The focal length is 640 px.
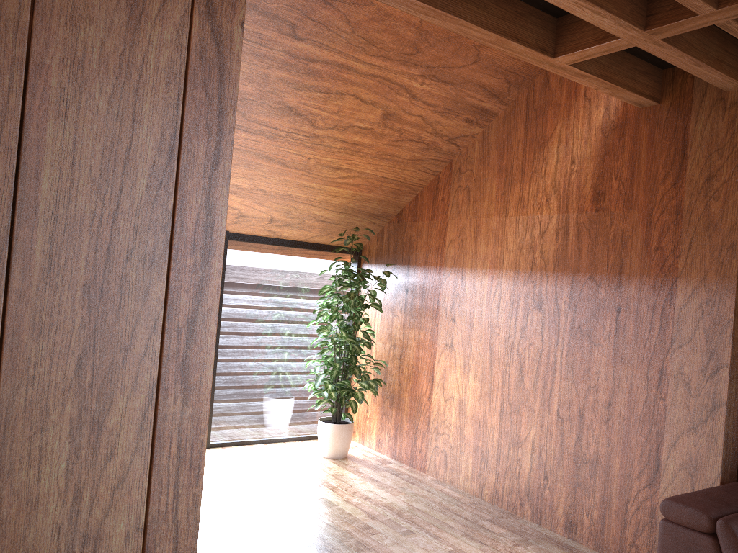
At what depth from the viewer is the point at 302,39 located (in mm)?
3193

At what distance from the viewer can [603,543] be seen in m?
3.26

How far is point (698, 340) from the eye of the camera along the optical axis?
9.66 feet

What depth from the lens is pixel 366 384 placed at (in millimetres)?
4456

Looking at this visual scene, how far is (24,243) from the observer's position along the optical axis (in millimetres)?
1199

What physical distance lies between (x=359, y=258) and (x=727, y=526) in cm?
347

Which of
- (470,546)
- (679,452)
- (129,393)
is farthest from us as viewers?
(470,546)

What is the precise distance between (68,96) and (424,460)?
12.1 ft

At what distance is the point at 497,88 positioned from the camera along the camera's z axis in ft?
12.7

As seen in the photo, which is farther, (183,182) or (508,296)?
(508,296)

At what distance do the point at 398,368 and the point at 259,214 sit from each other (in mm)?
1513

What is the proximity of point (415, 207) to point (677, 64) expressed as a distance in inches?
91.0

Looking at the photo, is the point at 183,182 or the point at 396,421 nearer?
the point at 183,182

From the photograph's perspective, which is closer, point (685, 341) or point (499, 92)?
point (685, 341)

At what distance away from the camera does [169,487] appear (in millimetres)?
1380

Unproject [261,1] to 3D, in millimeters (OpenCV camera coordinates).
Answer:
(-541, -1287, 2944)

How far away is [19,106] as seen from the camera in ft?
3.88

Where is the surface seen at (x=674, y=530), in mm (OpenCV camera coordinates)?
(1105, 938, 2395)

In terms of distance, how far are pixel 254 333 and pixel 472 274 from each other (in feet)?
5.58

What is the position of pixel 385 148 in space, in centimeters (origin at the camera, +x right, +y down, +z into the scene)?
(4, -85, 414)

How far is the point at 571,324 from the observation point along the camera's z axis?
352 cm

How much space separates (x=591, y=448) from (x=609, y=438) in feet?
0.41

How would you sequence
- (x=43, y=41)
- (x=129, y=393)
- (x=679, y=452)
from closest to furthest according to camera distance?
(x=43, y=41), (x=129, y=393), (x=679, y=452)
